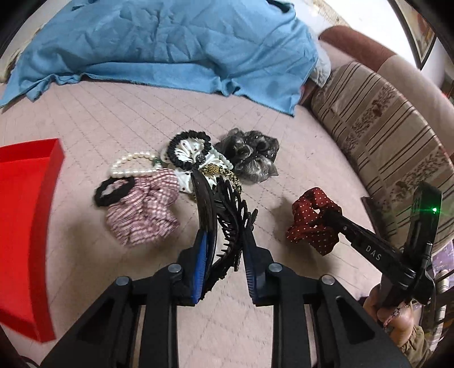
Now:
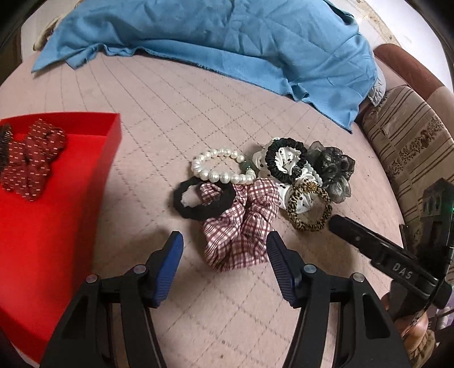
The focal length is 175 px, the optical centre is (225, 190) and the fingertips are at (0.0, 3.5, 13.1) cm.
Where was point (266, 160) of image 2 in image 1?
[168, 154]
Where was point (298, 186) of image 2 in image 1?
[200, 171]
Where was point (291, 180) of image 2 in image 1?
[193, 166]
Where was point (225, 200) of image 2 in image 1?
[123, 190]
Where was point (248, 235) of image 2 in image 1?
[144, 215]
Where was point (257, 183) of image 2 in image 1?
[155, 173]
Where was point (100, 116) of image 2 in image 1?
[44, 142]
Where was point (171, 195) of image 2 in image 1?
[95, 193]
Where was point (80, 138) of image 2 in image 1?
[31, 162]
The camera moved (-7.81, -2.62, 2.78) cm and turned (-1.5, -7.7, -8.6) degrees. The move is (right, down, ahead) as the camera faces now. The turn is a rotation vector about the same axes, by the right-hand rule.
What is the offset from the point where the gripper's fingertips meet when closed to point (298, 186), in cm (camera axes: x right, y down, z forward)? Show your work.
In image 1: (200, 171)
Lens distortion: small
Without the rotation = (200, 171) rotated by (1.5, 7.7, 8.6) degrees = (227, 165)
Parallax in x = 227 - 298 = -71 px
Pixels from centre = 227 - 225 = 2 px
Depth = (focal length * move right - pixels from centre * move ahead) / parallax = (175 * (-7.81) - 2 * 2.78) / (-71) = (-1366.75 - 5.56) / (-71) = -1372.31 / (-71) = 19.3 cm
Right of the camera: about 8.6 cm
Down from the camera: about -0.4 cm
From the fingertips = (right, down, depth) - fingertips = (8.6, -0.4, 19.3) - (0.0, 3.5, 13.1) = (8.6, -3.9, 6.2) cm
Is that point where the fingertips would close? no
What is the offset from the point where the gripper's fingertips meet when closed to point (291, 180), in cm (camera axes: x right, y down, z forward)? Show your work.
In image 1: (193, 166)
Lens distortion: small
Without the rotation = (193, 166) rotated by (1.5, 7.7, 8.6) degrees = (221, 159)
Parallax in x = 221 - 291 = -70 px
Pixels from centre = 221 - 225 = -4 px
Depth = (focal length * move right - pixels from centre * move ahead) / parallax = (175 * (-7.81) - (-4) * 2.78) / (-70) = (-1366.75 - (-11.12)) / (-70) = -1355.63 / (-70) = 19.4 cm
Right of the camera: about 7.7 cm
Down from the camera: about -1.2 cm
From the fingertips = (right, down, depth) - fingertips = (7.7, -1.2, 19.4) - (0.0, 3.5, 13.1) = (7.7, -4.7, 6.3) cm
Is that point where the fingertips would close? no
